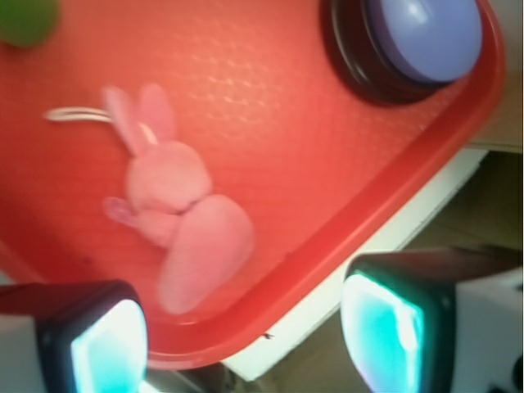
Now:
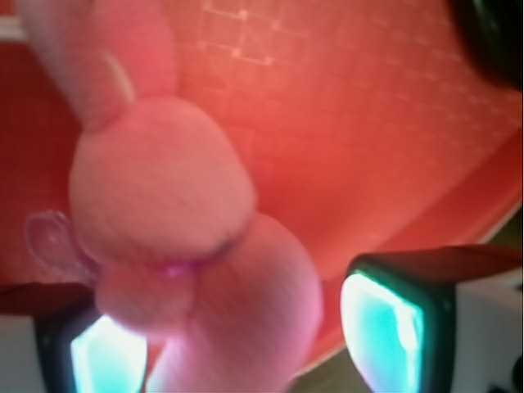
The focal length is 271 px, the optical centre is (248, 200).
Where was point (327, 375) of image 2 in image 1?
[302, 361]
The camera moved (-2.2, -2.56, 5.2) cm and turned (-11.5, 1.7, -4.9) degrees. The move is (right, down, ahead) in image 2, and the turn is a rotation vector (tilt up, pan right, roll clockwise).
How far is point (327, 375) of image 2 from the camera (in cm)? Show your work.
Same point in image 1: (302, 361)
Lens distortion: too large to triangulate
Estimated depth ≈ 15.0 cm
